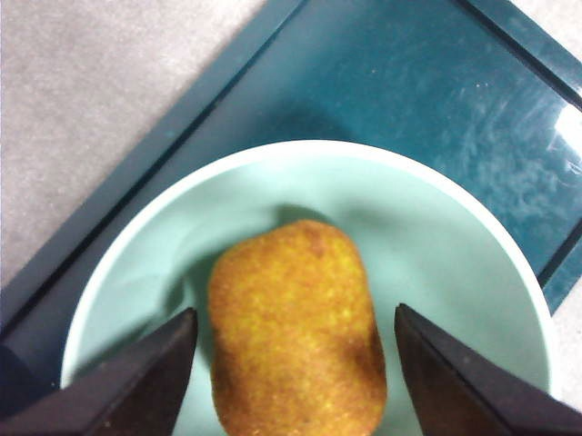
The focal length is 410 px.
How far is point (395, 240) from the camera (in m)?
0.141
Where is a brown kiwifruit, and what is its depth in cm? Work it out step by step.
Position in the image: (296, 328)
Edge pixels: (213, 334), (377, 325)
Span in the image = √((377 - 213)² + (334 - 325)²) = 164 px
True span ≈ 4.5 cm
Distance = focal length × true span / span in the image = 410 × 4.5 / 164 = 11.2 cm
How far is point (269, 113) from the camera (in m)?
0.163
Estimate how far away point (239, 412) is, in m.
0.109
